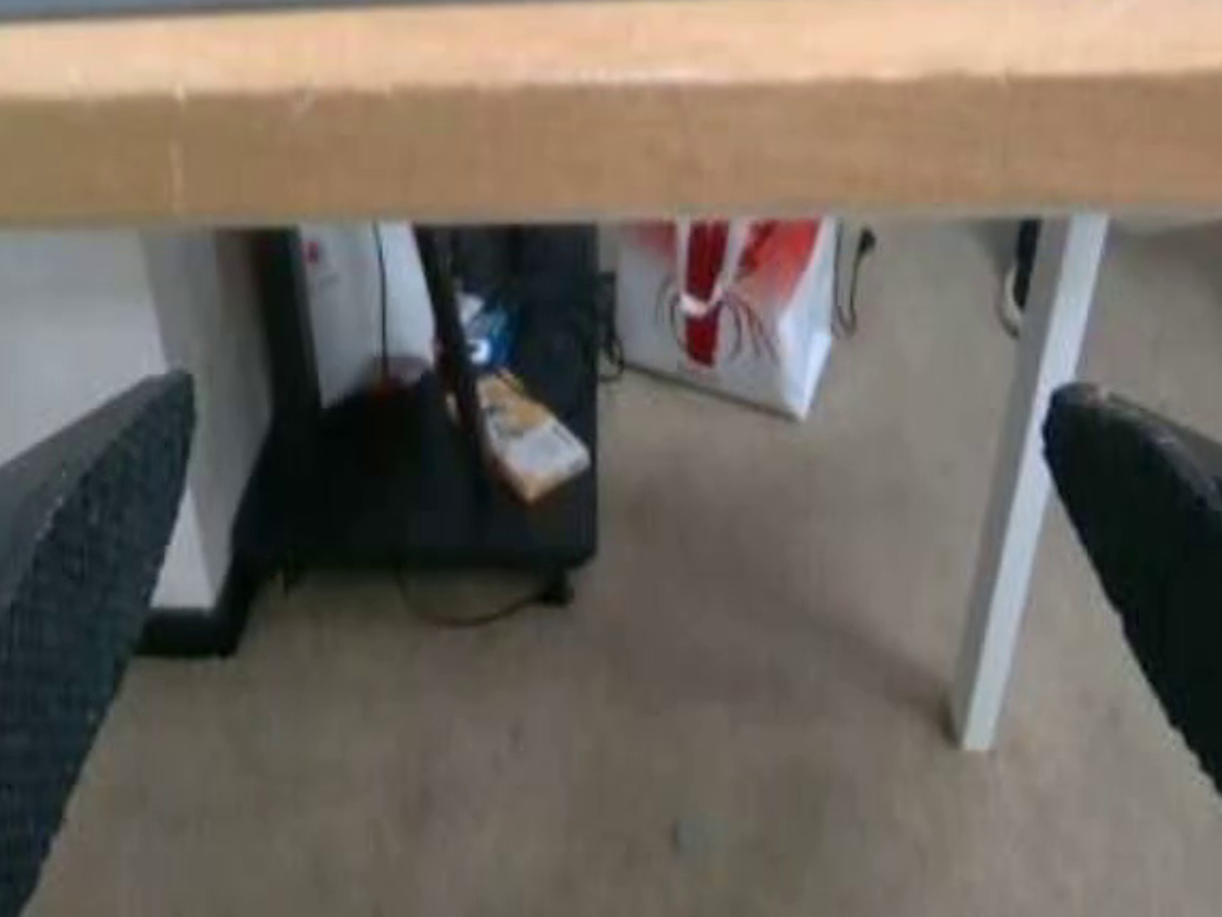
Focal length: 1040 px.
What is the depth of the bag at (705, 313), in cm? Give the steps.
Physical span: about 28.9 cm
Edges: (618, 309), (829, 319)
Apparent span = sqrt((829 - 618)^2 + (319 - 309)^2) = 211 px
Depth = focal length * physical span / apparent span = 1040 * 28.9 / 211 = 142.4 cm
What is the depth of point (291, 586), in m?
1.212
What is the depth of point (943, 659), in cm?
109.8
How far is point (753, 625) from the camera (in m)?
1.143
